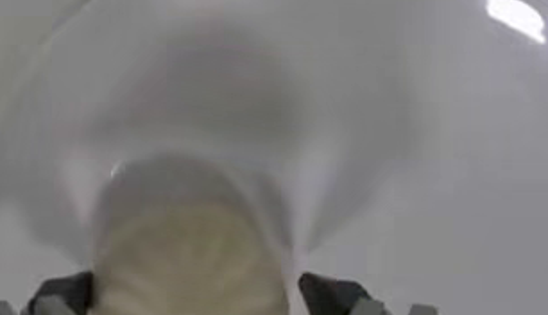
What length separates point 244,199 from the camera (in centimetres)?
24.4

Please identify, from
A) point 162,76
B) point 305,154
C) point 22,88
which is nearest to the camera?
point 22,88

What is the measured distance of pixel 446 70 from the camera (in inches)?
10.19

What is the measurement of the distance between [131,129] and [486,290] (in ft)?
0.554

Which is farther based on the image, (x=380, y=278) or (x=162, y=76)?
(x=380, y=278)

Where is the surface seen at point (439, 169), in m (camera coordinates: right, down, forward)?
(0.069, 0.005, 0.265)

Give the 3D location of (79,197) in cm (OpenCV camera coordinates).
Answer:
(-7.6, 1.6, 22.1)

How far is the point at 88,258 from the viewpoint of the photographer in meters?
0.225

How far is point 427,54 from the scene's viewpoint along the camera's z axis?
255mm

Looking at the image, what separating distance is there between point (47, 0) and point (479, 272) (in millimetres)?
218

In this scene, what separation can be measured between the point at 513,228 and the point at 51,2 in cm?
22.0

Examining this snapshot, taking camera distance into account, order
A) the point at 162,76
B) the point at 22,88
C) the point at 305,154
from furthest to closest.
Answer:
the point at 305,154 → the point at 162,76 → the point at 22,88

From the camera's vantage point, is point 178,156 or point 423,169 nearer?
point 178,156

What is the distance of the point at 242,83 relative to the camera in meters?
0.239

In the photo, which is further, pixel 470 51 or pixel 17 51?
pixel 470 51

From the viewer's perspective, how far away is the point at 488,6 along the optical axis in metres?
0.251

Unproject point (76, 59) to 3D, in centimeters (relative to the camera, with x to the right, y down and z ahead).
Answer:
(-7.3, -3.6, 20.9)

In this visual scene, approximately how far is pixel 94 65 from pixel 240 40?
5.9 centimetres

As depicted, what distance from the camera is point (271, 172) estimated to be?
246 millimetres

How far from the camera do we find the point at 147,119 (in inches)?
8.96

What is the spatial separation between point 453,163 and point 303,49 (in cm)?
8.3

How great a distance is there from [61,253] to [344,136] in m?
0.125

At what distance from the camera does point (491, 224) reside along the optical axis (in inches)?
10.75
